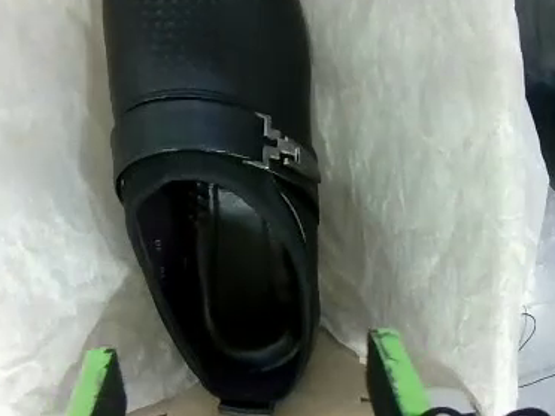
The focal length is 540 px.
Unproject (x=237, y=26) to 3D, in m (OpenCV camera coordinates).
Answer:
(-0.016, -0.074, 0.212)

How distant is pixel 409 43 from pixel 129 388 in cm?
19.6

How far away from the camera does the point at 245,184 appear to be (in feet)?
0.64

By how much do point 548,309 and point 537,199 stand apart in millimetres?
1293

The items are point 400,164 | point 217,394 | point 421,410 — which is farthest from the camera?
point 217,394

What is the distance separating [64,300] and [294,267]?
3.79 inches

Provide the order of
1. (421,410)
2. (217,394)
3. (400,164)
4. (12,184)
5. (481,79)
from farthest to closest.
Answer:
(217,394), (400,164), (12,184), (481,79), (421,410)

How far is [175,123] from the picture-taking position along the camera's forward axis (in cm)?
19.5

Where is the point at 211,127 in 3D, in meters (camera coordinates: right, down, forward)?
(-0.024, -0.029, 0.196)

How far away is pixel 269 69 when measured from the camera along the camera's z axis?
0.714 ft

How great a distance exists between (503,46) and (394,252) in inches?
4.31

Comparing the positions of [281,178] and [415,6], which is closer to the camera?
[415,6]

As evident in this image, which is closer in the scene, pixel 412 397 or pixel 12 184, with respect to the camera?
pixel 412 397

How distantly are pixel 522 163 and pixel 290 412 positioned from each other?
15.6 centimetres

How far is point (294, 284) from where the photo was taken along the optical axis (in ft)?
0.73

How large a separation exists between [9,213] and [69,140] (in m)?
0.04

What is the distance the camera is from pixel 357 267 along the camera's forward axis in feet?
0.89

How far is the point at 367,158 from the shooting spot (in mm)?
238

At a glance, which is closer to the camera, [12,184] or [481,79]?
[481,79]

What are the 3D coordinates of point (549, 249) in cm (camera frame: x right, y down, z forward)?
(67.7, 10.7, 123.3)

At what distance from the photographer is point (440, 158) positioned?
0.19m

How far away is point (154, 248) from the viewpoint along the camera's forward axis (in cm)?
20.9

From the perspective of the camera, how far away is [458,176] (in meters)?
0.18
